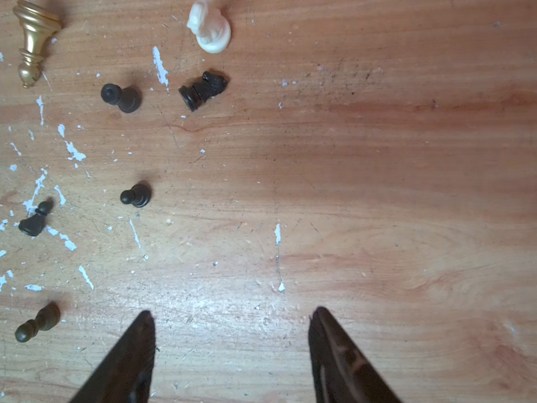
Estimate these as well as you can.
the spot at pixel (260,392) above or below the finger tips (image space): Below
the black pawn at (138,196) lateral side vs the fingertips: Left
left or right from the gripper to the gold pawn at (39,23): Left
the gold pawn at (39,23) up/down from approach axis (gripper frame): 8.0 cm up
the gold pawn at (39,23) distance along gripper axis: 15.8 cm
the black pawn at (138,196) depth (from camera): 20.0 cm
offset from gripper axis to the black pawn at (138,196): 6.9 cm left and 2.1 cm down
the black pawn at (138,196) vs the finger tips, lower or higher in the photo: Higher
